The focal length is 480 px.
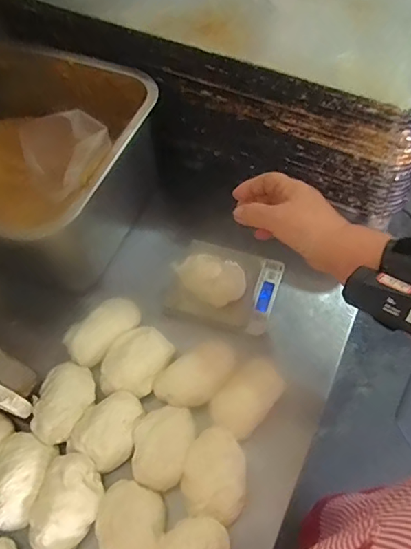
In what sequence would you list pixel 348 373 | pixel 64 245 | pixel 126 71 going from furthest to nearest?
pixel 348 373, pixel 126 71, pixel 64 245

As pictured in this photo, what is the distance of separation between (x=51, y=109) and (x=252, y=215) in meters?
0.405

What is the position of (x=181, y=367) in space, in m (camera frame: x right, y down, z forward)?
(-0.024, 0.098, 0.509)

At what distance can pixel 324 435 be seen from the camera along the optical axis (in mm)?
1248

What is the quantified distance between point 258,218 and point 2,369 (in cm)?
28.5

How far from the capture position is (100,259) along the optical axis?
617 mm

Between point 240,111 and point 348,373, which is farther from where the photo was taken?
point 348,373

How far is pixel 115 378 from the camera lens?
0.516 metres

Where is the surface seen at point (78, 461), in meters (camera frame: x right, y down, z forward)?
(-0.118, 0.178, 0.469)

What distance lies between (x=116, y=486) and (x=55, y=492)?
54 millimetres

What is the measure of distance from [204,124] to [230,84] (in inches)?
3.32

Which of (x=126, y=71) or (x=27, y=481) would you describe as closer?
(x=27, y=481)

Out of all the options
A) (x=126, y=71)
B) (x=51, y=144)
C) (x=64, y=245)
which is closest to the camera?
(x=51, y=144)

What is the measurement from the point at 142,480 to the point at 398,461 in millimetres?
985

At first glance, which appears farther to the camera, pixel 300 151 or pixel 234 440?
pixel 300 151

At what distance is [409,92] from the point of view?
0.536 m

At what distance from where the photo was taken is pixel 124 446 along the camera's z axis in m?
0.483

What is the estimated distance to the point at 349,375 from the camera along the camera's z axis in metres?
1.276

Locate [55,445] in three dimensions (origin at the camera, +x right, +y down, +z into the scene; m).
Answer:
(-0.149, 0.172, 0.499)

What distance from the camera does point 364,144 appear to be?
53.2cm

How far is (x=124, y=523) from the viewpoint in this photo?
0.445 meters

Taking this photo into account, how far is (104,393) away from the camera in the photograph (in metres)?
0.530

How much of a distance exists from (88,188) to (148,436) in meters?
0.254
